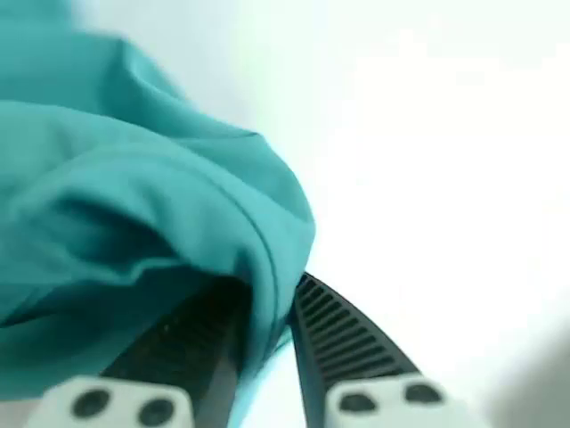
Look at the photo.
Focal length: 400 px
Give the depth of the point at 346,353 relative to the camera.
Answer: That's 3.5in.
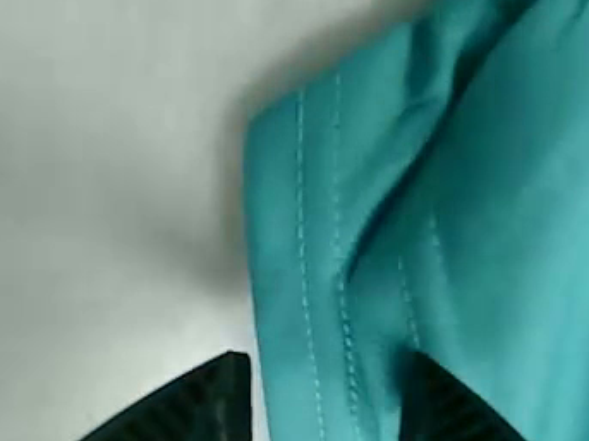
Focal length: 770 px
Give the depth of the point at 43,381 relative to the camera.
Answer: That's 5.5in.
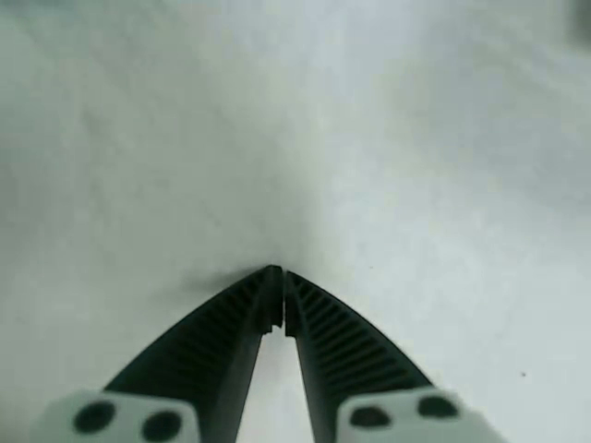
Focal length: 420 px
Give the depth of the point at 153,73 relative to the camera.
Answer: That's 4.2in.
